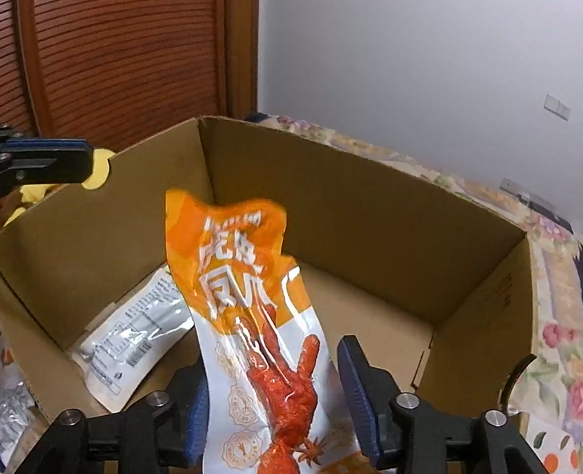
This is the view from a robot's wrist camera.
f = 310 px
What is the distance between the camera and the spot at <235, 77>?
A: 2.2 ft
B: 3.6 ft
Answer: B
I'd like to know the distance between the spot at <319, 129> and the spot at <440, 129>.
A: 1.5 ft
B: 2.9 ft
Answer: B
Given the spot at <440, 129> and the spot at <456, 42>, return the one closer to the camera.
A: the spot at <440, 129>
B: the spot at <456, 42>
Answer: B
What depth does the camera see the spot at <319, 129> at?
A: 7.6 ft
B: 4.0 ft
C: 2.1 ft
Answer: B
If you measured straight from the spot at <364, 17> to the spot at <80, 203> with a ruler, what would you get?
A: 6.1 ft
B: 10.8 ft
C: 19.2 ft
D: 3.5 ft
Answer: A
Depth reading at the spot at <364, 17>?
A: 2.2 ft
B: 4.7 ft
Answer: B
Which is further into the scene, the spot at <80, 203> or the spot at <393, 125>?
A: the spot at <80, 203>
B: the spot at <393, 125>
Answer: B
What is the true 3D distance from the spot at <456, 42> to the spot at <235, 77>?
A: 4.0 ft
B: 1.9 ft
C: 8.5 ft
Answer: A
